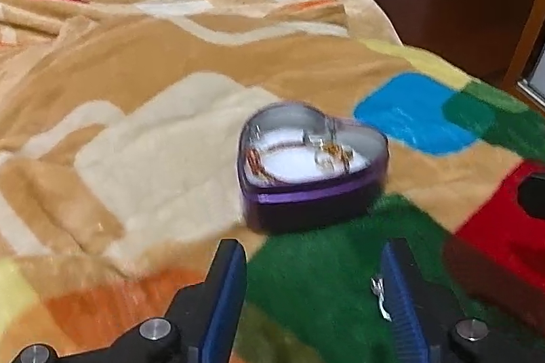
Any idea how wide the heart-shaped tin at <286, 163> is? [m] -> 0.093 m
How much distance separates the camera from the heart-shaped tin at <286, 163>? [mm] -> 274 mm
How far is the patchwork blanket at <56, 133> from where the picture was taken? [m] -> 0.296 m
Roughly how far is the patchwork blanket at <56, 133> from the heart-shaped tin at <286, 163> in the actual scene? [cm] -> 19.6 cm
